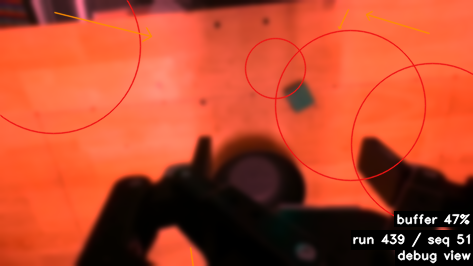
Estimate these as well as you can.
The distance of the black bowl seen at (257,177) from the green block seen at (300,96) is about 17.9cm.
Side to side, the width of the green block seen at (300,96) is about 4.2cm.
